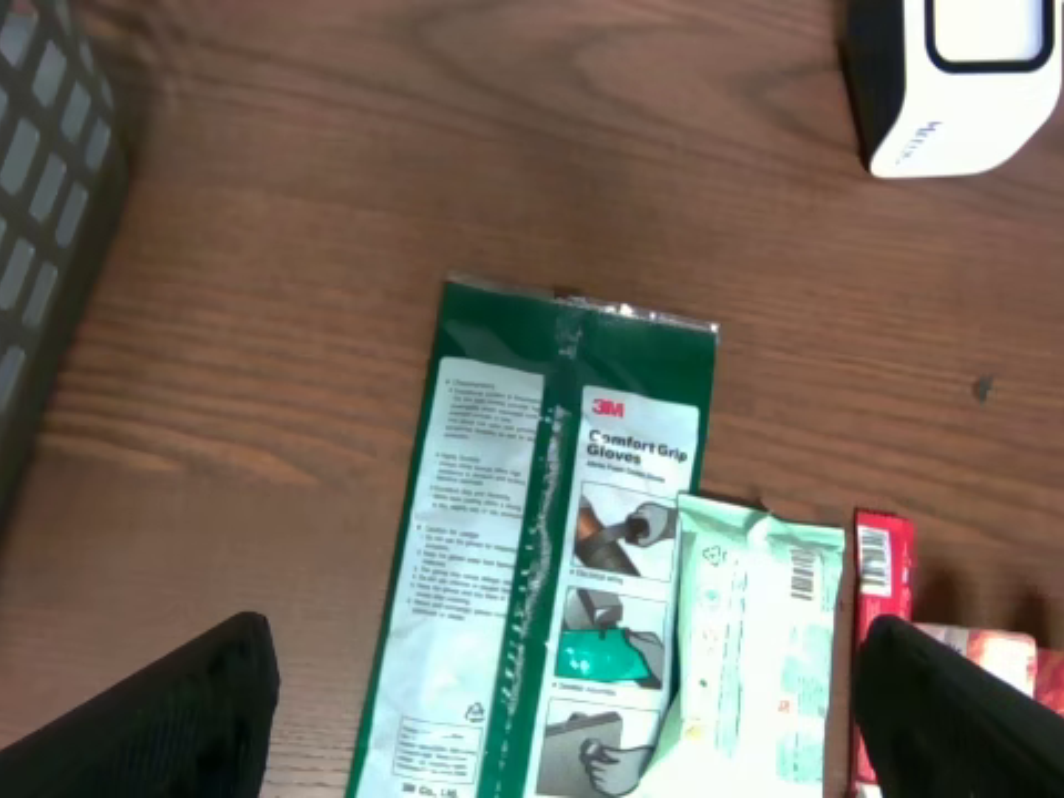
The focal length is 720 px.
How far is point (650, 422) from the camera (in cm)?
35.2
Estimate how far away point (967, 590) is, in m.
0.359
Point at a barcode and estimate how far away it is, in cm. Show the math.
Location: (876, 566)
Endpoints: (875, 528), (875, 595)
Size in the image = 595 − 528 = 67 px
Physical size ≈ 3.2 cm
Depth = focal length × physical size / size in the image = 720 × 3.2 / 67 = 34.4 cm
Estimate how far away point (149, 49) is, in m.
0.373
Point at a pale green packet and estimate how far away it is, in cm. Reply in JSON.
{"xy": [743, 730], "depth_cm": 30.5}
